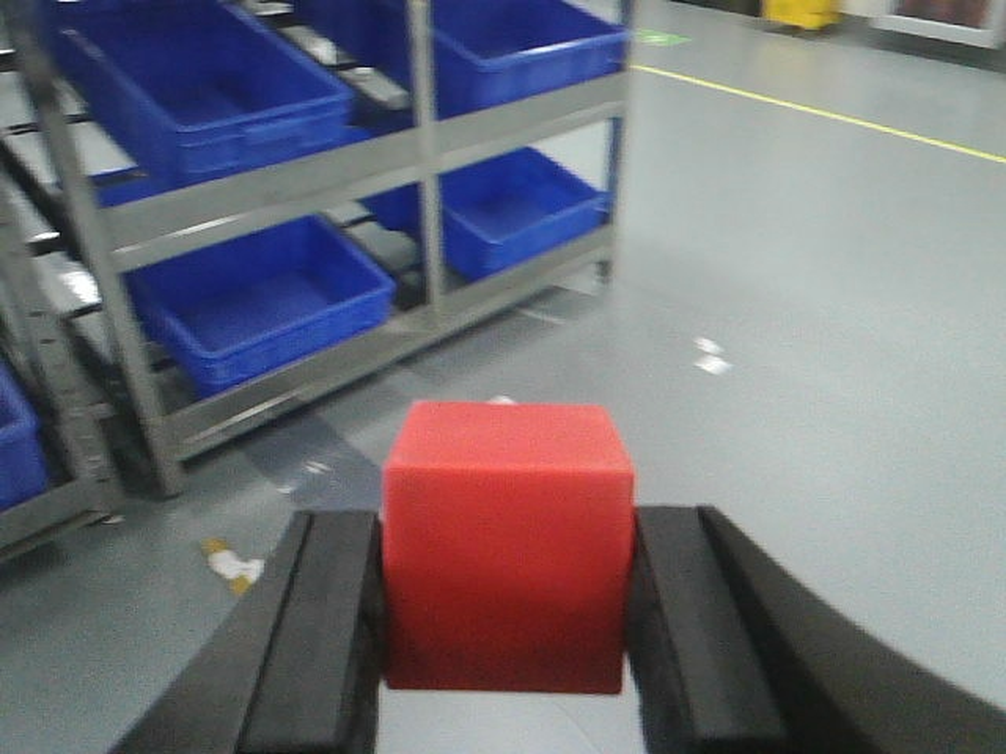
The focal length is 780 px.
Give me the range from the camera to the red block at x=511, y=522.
10.5 cm
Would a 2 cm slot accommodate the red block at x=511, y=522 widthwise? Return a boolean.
False
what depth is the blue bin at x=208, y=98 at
159.8 cm
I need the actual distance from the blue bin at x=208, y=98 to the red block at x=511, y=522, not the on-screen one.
169.5 cm
